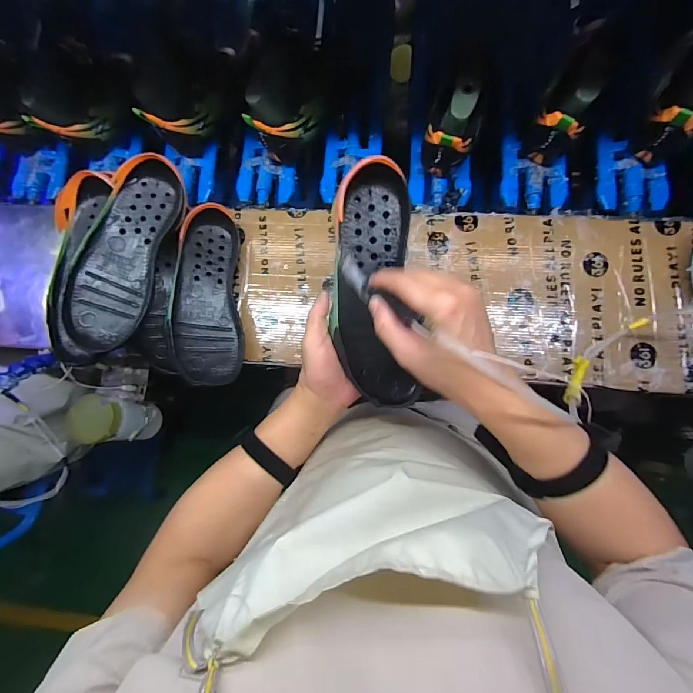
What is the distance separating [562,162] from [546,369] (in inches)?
13.04

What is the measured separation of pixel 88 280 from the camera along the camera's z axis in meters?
0.464

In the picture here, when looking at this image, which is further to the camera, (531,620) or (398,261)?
(398,261)

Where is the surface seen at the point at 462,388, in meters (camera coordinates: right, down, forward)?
(0.095, 0.034, 0.302)

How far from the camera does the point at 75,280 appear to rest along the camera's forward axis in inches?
17.74

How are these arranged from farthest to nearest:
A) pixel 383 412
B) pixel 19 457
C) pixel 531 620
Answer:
pixel 19 457, pixel 383 412, pixel 531 620

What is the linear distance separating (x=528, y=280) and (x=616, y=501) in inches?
11.76

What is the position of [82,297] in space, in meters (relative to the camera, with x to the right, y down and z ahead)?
(-0.326, -0.060, 0.458)

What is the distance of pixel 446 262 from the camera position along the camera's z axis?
1.736ft

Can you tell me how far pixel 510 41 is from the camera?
2.220ft

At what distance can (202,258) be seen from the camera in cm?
52.5

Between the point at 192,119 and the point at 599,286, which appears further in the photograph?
the point at 192,119

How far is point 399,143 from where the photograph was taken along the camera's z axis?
2.008 ft

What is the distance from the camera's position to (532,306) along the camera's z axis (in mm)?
512

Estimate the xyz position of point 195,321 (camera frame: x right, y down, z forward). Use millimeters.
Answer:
(-209, -34, 511)

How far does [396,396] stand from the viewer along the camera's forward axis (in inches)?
16.15

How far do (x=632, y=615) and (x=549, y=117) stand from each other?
0.553 m

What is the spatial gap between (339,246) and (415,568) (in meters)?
0.299

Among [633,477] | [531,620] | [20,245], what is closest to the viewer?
[531,620]

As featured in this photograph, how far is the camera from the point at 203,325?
51.5cm

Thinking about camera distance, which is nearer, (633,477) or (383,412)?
(633,477)

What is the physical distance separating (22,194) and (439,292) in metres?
0.784

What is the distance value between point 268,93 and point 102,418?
53.2 cm
